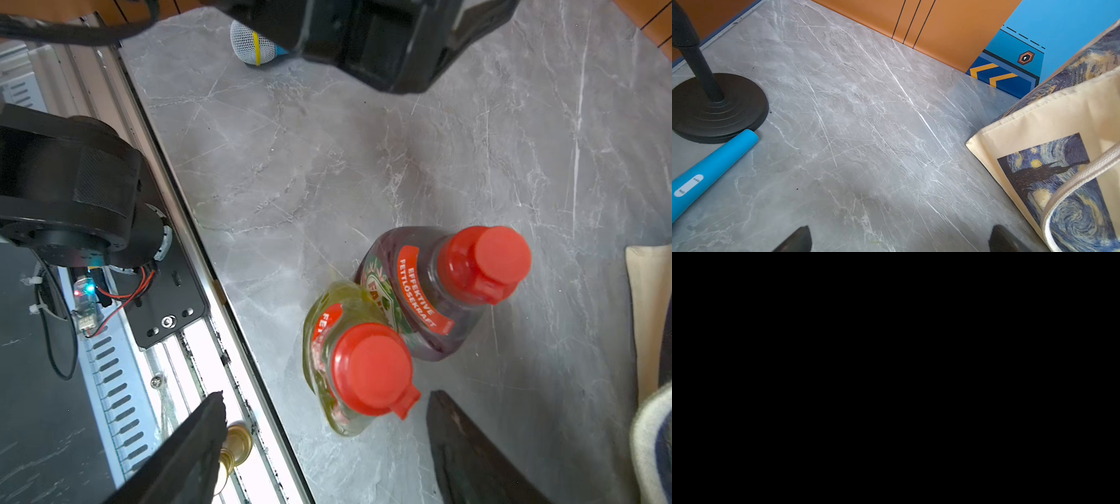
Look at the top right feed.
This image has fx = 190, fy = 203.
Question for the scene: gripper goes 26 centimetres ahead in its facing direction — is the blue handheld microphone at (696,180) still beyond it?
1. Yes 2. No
2. No

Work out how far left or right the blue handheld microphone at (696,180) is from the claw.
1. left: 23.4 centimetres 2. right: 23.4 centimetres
1. left: 23.4 centimetres

